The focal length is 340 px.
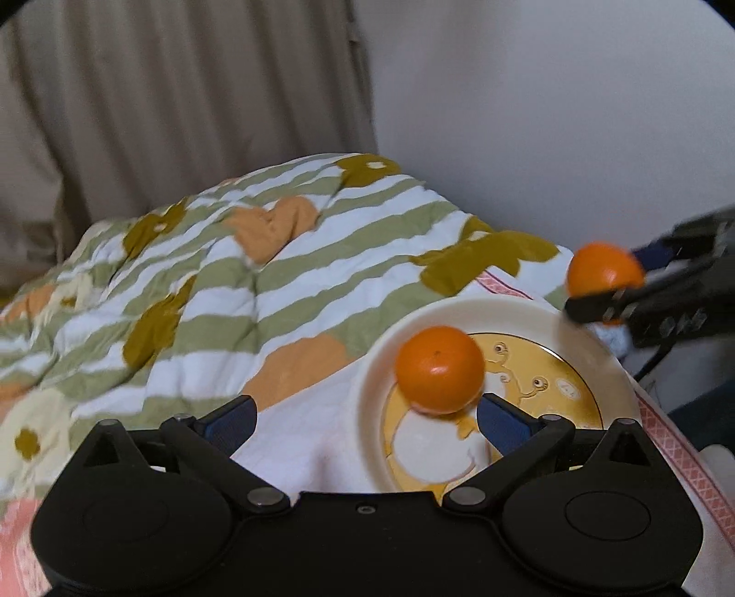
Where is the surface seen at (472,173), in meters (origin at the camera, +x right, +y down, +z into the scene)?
(0.288, -0.399, 0.846)

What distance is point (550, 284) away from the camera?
1.433ft

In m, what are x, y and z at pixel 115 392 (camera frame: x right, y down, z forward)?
(-0.444, 0.127, 0.476)

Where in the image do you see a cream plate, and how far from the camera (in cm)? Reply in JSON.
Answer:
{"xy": [597, 349], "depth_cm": 21.6}

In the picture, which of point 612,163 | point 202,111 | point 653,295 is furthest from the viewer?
point 202,111

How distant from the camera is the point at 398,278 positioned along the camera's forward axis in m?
0.526

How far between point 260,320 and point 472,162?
0.674 meters

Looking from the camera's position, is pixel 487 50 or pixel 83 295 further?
pixel 83 295

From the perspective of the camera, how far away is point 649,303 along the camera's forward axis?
0.115 meters

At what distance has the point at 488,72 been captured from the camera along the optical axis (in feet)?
1.986

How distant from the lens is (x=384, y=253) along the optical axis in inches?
25.45

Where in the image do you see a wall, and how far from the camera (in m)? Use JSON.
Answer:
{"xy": [551, 138], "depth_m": 0.574}

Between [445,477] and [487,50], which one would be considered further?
[487,50]

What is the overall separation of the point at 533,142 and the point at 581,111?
0.156 m

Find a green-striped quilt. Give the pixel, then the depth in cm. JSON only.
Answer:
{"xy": [257, 276], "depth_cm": 65.7}

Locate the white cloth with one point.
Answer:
[680, 450]

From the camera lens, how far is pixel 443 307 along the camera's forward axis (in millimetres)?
257

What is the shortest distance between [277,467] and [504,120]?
811 mm

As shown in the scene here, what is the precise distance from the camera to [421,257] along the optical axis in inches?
24.15

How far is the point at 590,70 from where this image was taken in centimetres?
40.0

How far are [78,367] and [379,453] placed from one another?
647 millimetres
